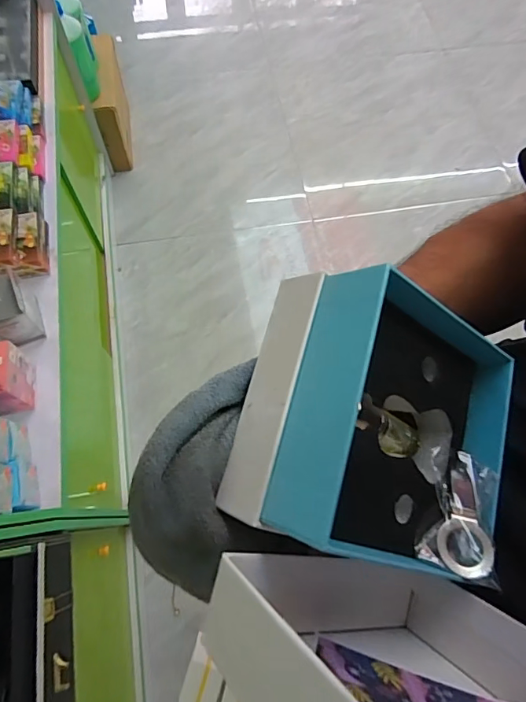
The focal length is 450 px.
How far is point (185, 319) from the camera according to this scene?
56.36 inches

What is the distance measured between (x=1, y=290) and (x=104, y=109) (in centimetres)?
93.3

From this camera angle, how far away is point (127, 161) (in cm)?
153.2

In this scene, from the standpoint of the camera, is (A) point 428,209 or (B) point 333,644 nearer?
(B) point 333,644

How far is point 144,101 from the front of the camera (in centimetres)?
165.7

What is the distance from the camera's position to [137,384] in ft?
4.427

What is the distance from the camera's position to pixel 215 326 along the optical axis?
4.780 ft

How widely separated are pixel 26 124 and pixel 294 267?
37.21 inches

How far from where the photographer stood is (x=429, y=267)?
356 mm

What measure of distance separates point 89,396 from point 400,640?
4.730 feet

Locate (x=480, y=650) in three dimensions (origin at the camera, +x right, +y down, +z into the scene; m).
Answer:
(0.088, 0.119, 0.203)

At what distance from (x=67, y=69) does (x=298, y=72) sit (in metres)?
1.002

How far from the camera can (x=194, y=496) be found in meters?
0.194

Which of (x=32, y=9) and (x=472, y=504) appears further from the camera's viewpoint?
(x=32, y=9)

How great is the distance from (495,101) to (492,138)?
175 mm

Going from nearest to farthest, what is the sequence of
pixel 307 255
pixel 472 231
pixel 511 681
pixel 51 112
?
1. pixel 511 681
2. pixel 472 231
3. pixel 51 112
4. pixel 307 255

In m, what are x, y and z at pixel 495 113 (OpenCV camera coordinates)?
(0.921, -0.975, 1.757)

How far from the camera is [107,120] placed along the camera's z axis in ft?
4.456

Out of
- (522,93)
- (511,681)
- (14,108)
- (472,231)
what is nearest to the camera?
(511,681)

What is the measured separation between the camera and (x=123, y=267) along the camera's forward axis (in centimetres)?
146.9

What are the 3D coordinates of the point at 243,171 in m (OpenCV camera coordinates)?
(-0.084, -0.700, 1.633)

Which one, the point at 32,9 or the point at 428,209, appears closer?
the point at 32,9

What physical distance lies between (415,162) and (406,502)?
1819mm
